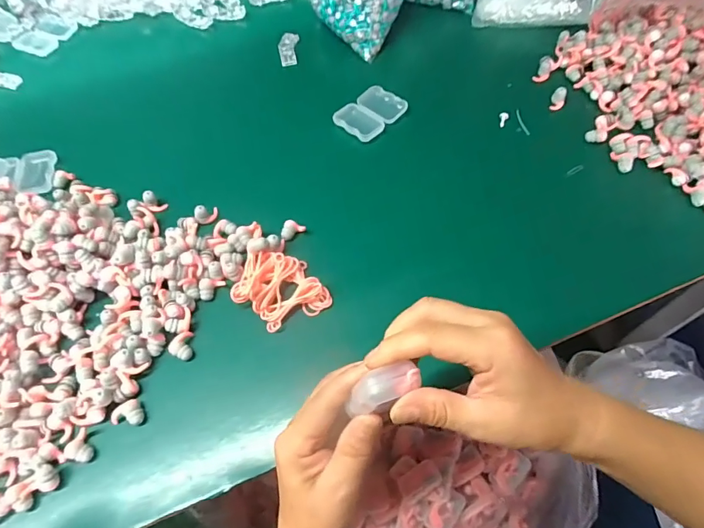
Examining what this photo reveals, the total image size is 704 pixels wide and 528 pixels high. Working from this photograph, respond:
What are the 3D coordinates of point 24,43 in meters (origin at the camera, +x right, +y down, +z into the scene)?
(-0.443, -0.299, 0.600)

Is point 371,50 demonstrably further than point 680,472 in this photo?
Yes

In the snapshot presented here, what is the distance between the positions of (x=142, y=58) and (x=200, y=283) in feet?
1.36

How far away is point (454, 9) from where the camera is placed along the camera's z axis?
611 mm

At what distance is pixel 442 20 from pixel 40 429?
0.66 metres

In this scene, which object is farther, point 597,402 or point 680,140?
point 680,140

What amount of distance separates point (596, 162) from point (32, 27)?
0.76m

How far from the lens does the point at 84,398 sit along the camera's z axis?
1.127 ft

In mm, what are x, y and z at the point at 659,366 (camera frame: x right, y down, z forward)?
(566, 188, 817)

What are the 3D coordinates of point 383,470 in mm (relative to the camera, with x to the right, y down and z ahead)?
(45, 293, 629)

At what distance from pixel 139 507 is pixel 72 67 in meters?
0.57

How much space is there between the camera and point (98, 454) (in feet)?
1.12

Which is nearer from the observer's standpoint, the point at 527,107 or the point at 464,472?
the point at 527,107

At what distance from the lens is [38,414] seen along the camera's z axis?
13.66 inches

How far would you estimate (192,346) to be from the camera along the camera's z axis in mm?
385

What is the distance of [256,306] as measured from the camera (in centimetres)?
38.5

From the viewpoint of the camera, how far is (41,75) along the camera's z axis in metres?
0.59

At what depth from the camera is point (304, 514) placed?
0.27 metres

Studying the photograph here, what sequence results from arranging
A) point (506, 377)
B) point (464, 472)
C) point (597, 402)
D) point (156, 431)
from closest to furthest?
point (506, 377) < point (597, 402) < point (156, 431) < point (464, 472)

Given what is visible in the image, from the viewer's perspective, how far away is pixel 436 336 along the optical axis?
244 millimetres

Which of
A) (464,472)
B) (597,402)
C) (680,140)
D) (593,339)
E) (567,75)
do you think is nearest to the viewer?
(597,402)

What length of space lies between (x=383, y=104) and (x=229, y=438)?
1.271 feet

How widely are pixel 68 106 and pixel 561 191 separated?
24.47 inches
